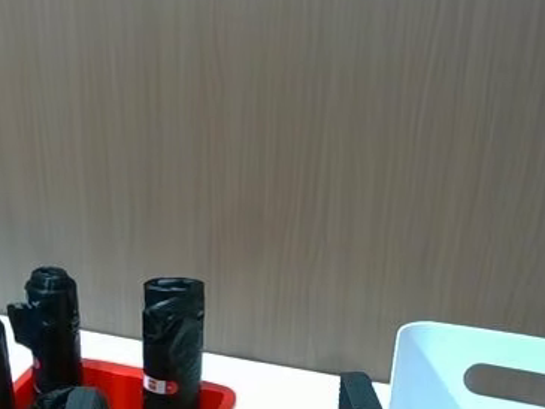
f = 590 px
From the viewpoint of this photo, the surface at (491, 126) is 52.2cm away.
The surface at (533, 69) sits 50.3cm from the camera.
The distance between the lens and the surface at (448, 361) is 49.5cm.
